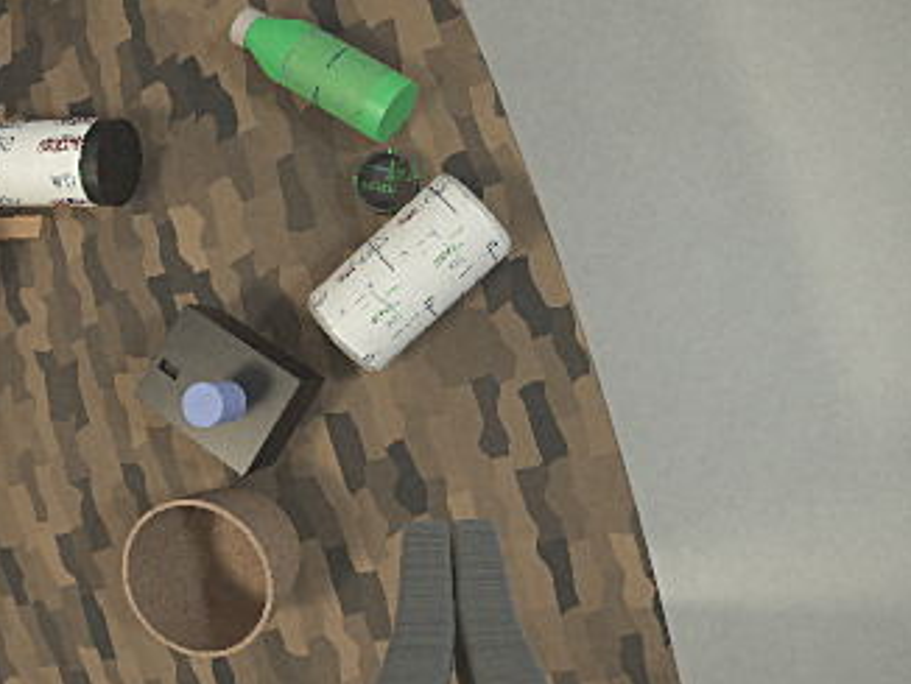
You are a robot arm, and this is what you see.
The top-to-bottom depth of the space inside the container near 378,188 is 0.017 meters.
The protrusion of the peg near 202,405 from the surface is 0.040 meters.
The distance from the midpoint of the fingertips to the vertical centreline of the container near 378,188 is 0.179 meters.
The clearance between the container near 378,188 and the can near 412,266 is 0.008 meters.
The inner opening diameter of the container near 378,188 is 0.039 meters.
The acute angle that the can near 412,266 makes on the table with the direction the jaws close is 42°.
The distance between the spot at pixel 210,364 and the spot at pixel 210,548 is 0.152 meters.
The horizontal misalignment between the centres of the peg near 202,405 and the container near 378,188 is 0.174 meters.
